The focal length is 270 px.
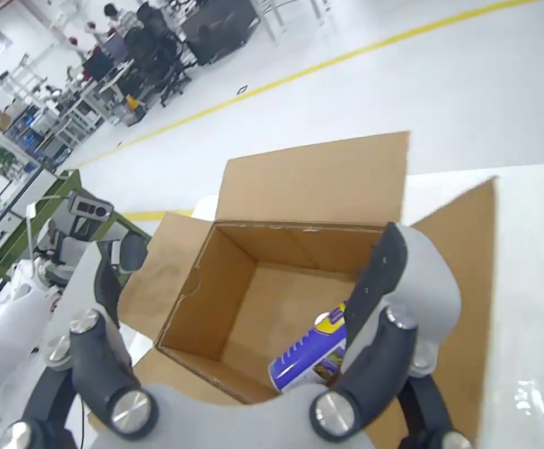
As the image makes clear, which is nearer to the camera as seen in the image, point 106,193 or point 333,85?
point 333,85

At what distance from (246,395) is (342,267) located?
0.816 feet

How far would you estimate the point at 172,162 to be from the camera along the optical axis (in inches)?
113.30

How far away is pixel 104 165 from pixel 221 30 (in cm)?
278.1

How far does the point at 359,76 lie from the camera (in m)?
2.027

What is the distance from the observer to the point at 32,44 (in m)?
4.969

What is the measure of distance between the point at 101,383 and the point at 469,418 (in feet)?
0.605

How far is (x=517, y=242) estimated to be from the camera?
0.385 metres

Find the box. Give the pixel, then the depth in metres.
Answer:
(314, 186), 0.386 metres

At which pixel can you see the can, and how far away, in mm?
(311, 354), 360 mm

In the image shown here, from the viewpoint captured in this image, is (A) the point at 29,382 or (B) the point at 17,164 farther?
(B) the point at 17,164

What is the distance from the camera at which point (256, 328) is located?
0.502 meters

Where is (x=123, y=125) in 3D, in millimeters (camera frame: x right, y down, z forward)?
(-2912, -1924, 4924)

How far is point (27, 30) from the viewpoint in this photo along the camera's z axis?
16.071ft

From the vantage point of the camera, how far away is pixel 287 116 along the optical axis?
2231 millimetres

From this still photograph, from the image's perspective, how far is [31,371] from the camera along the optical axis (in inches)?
69.17

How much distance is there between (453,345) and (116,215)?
1.806 metres

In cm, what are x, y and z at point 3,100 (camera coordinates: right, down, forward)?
(-517.8, -242.8, 442.9)

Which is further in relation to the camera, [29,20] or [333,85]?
[29,20]
